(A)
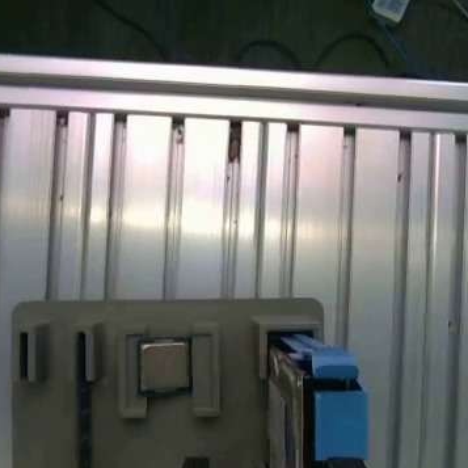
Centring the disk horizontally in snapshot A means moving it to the left.
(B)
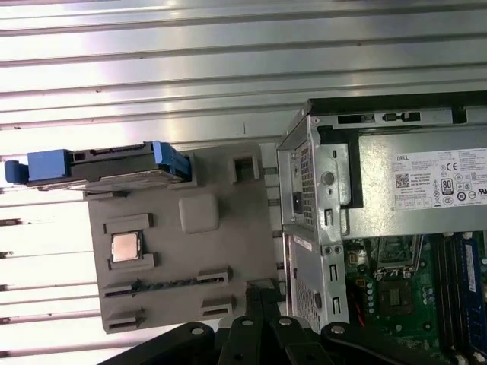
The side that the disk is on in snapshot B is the left.
